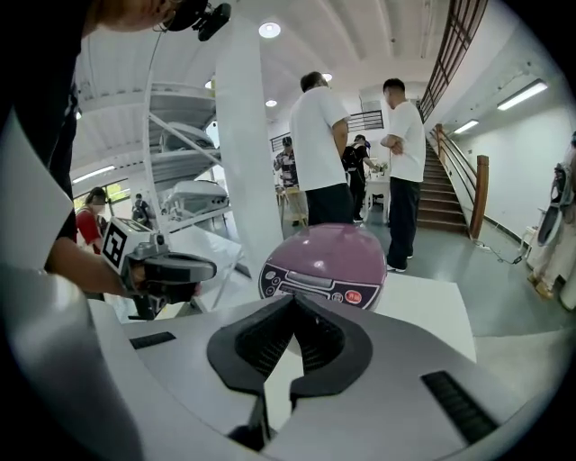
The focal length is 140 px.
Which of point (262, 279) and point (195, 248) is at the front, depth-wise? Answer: point (262, 279)
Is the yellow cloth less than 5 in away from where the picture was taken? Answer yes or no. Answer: not in the image
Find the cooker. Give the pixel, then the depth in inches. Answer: (329, 261), 10 in
